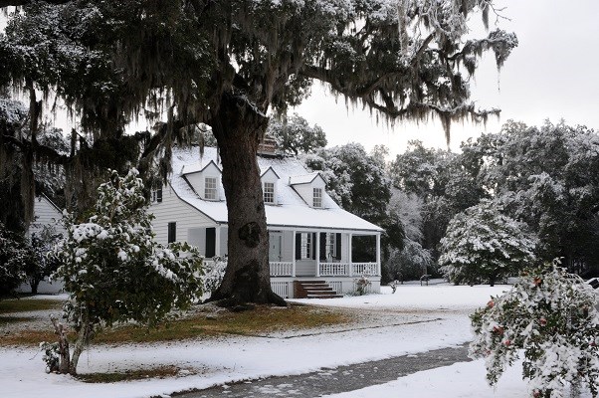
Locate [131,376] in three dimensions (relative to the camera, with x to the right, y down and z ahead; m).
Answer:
(-2.23, 2.36, 8.89)

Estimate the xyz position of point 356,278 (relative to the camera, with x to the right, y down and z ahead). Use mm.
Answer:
(2723, 3764, 31812)

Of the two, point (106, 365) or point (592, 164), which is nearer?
point (106, 365)

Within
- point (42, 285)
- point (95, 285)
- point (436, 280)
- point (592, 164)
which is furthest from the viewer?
point (436, 280)

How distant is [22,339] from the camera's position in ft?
43.7

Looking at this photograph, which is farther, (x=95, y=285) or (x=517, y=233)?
(x=517, y=233)

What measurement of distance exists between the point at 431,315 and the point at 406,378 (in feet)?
34.6

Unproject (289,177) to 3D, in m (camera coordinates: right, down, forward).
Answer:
(-0.56, -1.14, 35.53)

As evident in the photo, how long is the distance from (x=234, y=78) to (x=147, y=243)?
987cm

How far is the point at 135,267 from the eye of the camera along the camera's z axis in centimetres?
873

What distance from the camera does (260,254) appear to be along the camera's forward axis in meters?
18.5

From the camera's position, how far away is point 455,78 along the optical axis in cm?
1947

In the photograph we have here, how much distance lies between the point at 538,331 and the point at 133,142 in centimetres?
1132

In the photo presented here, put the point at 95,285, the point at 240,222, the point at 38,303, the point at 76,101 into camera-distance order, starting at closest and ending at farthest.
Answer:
the point at 95,285, the point at 76,101, the point at 240,222, the point at 38,303

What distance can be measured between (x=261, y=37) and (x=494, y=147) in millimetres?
50621

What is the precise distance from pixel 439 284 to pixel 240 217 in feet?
113

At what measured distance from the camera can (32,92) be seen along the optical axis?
44.3 feet

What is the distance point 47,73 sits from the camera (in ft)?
41.1

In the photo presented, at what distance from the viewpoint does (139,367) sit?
9742 mm

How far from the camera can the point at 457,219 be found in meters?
42.4

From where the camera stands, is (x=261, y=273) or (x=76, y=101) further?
(x=261, y=273)

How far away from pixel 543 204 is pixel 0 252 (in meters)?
33.8

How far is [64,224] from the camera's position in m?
9.14
